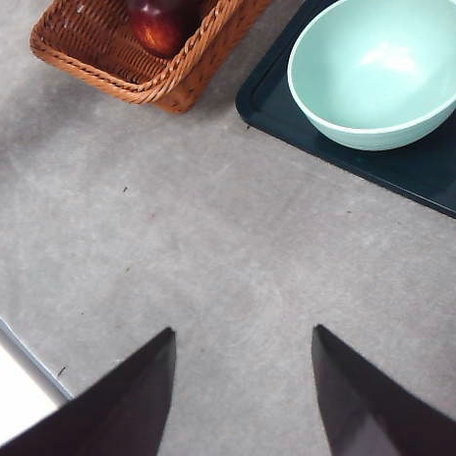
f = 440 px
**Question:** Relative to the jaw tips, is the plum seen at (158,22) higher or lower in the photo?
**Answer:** higher

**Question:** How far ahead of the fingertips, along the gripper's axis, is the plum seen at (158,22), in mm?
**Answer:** 312

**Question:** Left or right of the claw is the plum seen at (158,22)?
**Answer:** left

